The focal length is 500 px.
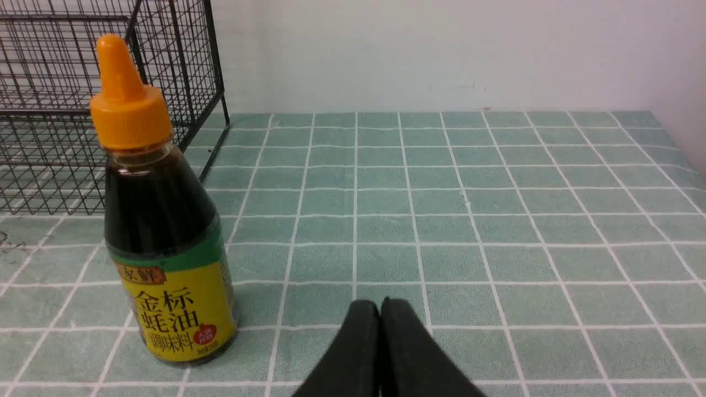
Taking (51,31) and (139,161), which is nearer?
(139,161)

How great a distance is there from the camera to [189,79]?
1.641ft

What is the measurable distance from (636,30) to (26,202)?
61.1 cm

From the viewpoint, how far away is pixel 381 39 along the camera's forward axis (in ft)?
1.743

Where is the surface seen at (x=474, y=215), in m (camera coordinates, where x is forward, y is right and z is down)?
(0.419, 0.093, 0.007)

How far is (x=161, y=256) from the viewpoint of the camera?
246mm

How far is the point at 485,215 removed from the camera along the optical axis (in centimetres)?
42.0

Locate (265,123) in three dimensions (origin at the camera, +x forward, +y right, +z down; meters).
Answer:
(0.554, -0.109, -0.093)

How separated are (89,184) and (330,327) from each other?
11.04 inches

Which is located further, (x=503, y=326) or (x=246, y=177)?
(x=246, y=177)

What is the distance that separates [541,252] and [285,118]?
320mm

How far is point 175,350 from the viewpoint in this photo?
28.5 centimetres

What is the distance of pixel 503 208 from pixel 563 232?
52mm

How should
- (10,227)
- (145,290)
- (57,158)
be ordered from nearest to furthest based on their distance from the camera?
(145,290) → (10,227) → (57,158)

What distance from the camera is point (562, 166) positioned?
48.3cm

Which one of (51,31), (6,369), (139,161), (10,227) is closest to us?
(139,161)

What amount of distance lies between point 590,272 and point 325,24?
35.0 centimetres

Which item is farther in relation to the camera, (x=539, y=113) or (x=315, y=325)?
(x=539, y=113)

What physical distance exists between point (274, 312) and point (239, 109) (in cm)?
31.8

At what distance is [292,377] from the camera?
0.955 feet

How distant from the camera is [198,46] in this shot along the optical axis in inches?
19.42

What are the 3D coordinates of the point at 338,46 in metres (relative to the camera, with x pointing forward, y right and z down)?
(0.535, -0.027, -0.172)

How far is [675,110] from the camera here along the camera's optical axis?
0.583 m
